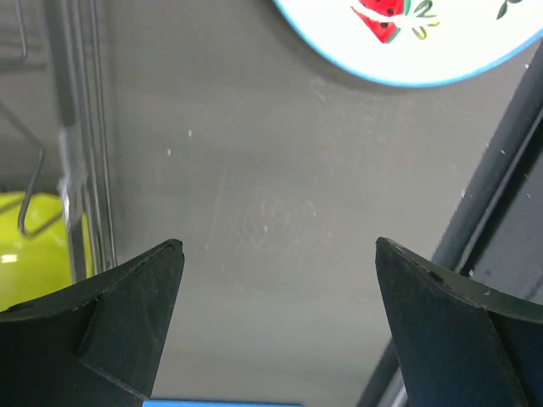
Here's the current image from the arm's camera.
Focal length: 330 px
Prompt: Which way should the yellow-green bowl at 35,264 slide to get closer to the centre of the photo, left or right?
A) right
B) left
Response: A

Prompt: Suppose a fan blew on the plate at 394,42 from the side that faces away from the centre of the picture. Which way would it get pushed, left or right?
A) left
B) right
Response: A

